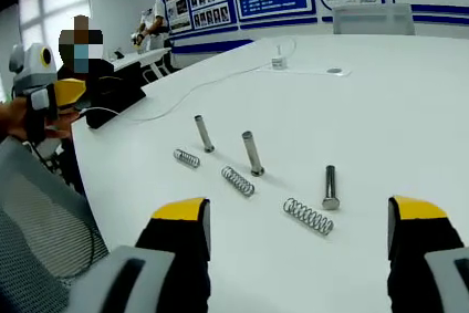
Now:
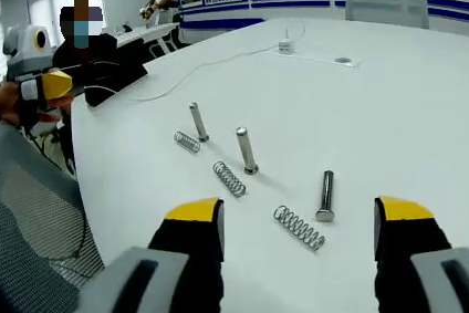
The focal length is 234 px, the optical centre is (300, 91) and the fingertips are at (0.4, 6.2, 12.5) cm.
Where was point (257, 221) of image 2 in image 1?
[266, 216]
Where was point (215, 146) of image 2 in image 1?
[220, 155]
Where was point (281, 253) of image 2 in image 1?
[290, 243]
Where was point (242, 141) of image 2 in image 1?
[248, 144]
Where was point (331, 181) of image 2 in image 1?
[334, 173]
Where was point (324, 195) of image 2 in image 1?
[328, 186]
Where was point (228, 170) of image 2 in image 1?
[236, 174]
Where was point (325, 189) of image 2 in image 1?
[329, 181]
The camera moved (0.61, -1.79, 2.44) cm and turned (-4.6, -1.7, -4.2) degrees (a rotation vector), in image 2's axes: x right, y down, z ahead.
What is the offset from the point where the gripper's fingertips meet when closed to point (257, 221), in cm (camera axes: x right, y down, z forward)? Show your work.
Same point in image 1: (266, 216)
Lens distortion: too large to triangulate
Depth: about 19.1 cm
Right of the camera: about -4.0 cm
Down from the camera: about 12.1 cm
Offset = (right, down, depth) - fingertips = (-4.0, 12.1, 19.1) - (0.4, 6.2, 12.5) = (-4.4, 5.9, 6.6) cm
Would the fingertips close on that exact spot? no
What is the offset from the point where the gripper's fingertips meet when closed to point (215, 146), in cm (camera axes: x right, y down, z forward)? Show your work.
Same point in image 1: (220, 155)
Lens distortion: small
With the camera's turn undone = (220, 155) rotated by (4.6, 1.7, 4.2) degrees = (225, 129)
Shift in y = 129 - 146 = -17 px
Pixels from centre = 129 - 91 = 38 px
Depth = (focal length * move down - pixels from centre * move ahead) / shift = (234 * (-1.79) - 38 * 2.44) / (-17) = (-418.86 - 92.72) / (-17) = -511.58 / (-17) = 30.1 cm
Right of the camera: about -11.8 cm
Down from the camera: about 7.6 cm
Offset = (right, down, depth) - fingertips = (-11.8, 7.6, 30.1) - (0.4, 6.2, 12.5) = (-12.2, 1.4, 17.6) cm
Would the fingertips close on that exact spot? no
